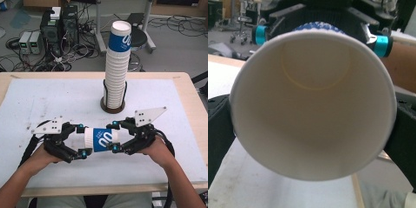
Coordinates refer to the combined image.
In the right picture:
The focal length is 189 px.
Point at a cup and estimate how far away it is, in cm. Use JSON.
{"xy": [311, 104], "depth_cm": 13.9}
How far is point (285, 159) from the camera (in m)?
0.10
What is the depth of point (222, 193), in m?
0.20
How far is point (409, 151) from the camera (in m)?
0.08
